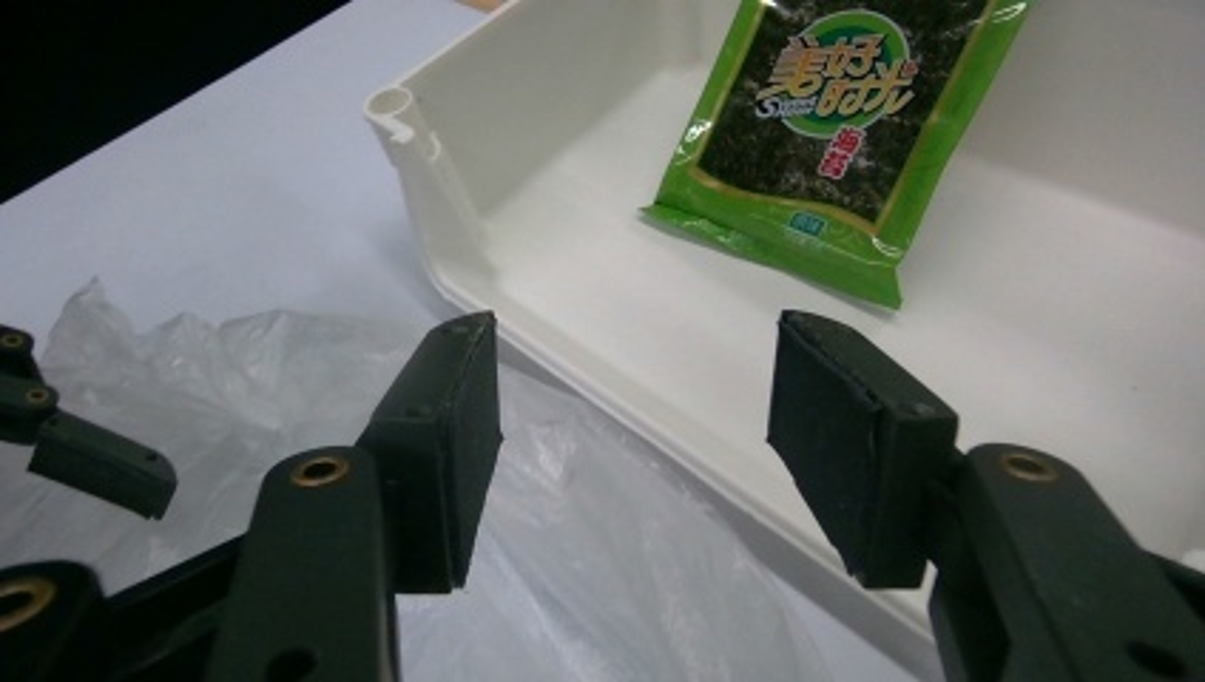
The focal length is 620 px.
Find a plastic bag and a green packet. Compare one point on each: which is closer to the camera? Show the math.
Plastic bag: at (618, 592), depth ≈ 19.3 cm
Green packet: at (848, 83), depth ≈ 24.1 cm
Depths: 19.3 < 24.1
Answer: plastic bag
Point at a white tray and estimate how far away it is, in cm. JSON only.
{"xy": [1047, 325], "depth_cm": 22.3}
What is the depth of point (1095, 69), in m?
0.224
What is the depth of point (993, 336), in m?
0.224
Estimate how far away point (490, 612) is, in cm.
19.6
